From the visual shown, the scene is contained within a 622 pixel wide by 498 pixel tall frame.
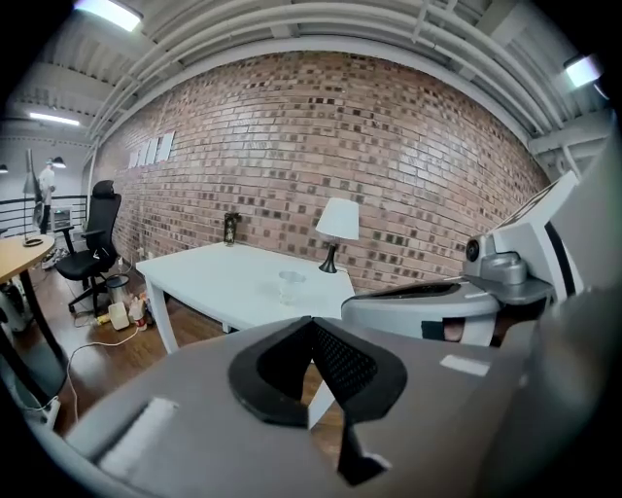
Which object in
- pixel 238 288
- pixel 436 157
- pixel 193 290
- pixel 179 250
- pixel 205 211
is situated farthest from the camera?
pixel 179 250

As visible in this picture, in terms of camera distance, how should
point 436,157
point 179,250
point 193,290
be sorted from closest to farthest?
point 193,290
point 436,157
point 179,250

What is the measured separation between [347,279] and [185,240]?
4.214 ft

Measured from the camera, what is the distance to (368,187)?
786 mm

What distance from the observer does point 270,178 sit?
0.844 m

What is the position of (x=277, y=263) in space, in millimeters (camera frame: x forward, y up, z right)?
(741, -82, -175)

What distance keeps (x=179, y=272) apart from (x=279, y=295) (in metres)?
0.368

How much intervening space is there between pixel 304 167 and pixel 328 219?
1.300 ft

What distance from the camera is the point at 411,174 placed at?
0.742 meters

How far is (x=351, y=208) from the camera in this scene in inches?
25.33

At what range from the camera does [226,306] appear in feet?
1.091

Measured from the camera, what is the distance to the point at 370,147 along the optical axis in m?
0.745

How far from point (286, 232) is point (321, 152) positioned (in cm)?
53.4

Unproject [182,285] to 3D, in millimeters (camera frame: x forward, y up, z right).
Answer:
(351, -115, -389)

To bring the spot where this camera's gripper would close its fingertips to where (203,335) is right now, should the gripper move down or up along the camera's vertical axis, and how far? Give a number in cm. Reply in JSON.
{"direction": "down", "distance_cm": 66.7}

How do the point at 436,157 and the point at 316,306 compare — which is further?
the point at 436,157

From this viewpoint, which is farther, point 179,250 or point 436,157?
point 179,250

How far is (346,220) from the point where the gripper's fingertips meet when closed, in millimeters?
579

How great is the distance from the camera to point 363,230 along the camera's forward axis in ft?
2.719

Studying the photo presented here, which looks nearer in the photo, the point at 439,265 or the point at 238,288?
the point at 238,288

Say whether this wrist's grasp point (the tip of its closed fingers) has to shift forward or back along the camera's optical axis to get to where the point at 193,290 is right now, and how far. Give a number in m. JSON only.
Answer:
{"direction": "forward", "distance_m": 0.240}

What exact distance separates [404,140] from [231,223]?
120.2cm

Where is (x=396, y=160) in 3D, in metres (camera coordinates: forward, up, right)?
(0.740, 0.529, 0.512)

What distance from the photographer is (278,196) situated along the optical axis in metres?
0.858

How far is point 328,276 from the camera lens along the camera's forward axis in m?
0.692

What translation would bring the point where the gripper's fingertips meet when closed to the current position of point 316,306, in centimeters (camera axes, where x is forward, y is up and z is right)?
(32.2, -13.0, 0.7)

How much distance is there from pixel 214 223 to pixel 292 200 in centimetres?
60.1
